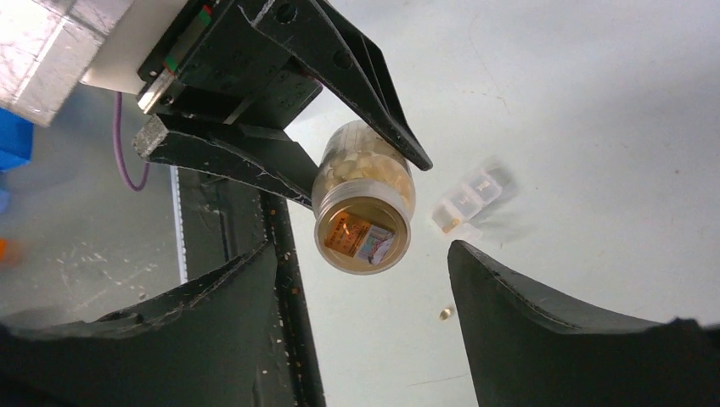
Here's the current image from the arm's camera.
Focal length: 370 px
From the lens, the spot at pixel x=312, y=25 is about 141 mm away.
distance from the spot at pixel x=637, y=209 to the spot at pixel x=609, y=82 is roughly 164 mm
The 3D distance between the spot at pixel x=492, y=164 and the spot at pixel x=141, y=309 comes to 434 mm.
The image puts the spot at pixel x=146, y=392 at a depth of 63 mm.
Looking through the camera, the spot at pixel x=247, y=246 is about 483 mm away.
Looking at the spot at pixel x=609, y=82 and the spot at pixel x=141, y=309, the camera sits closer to the spot at pixel x=141, y=309.
